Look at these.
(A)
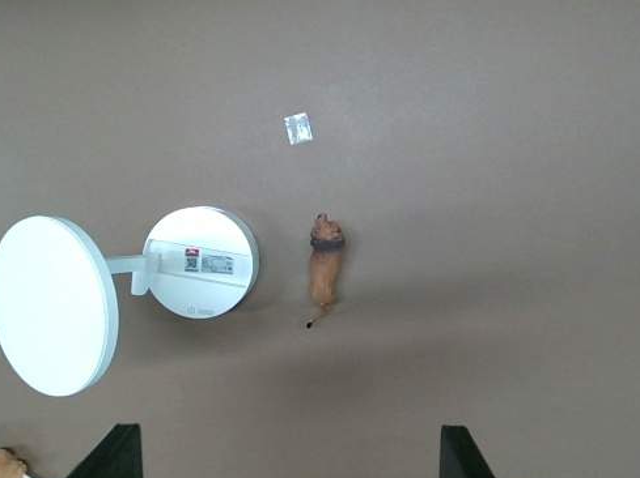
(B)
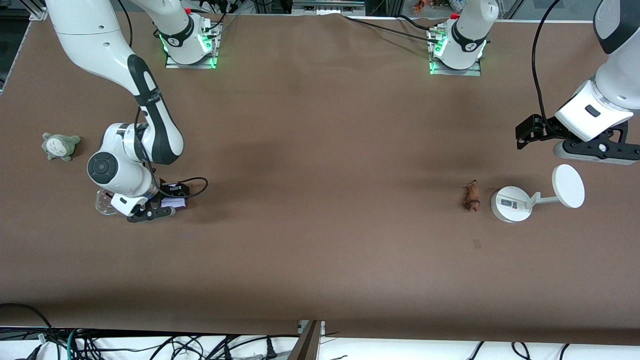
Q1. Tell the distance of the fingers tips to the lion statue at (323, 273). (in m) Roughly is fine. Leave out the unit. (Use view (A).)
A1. 0.34

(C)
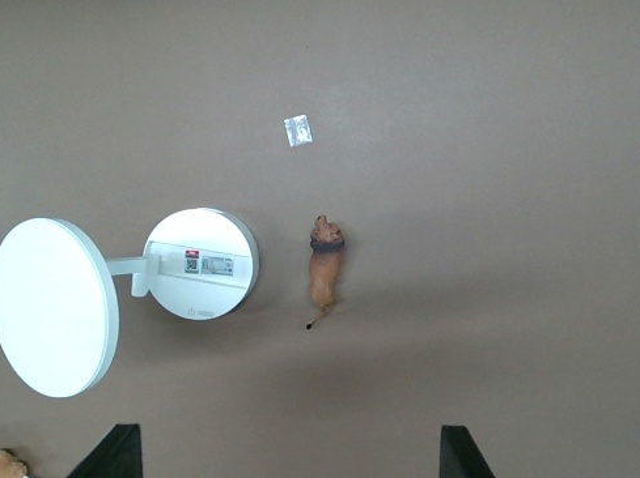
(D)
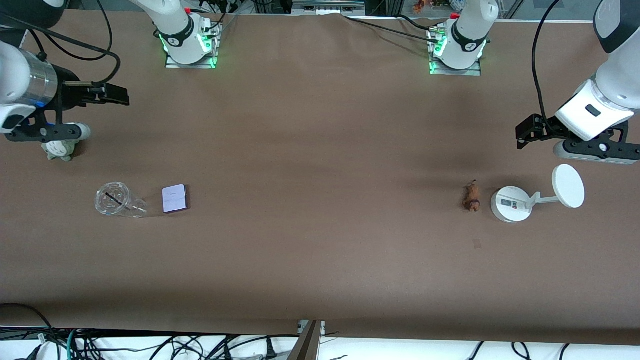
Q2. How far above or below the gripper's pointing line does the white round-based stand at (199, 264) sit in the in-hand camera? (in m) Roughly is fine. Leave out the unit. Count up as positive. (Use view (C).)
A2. 0.01

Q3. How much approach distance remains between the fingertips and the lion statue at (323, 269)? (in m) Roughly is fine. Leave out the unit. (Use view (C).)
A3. 0.34

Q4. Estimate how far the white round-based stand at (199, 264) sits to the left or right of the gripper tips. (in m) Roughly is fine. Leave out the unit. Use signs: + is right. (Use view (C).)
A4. -0.12

